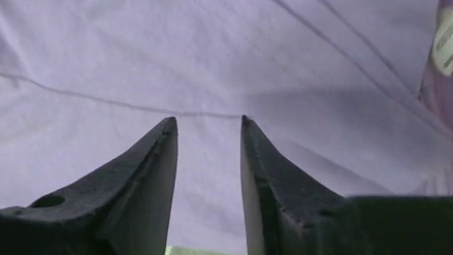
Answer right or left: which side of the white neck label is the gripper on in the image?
left
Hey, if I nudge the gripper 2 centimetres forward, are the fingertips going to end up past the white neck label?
no
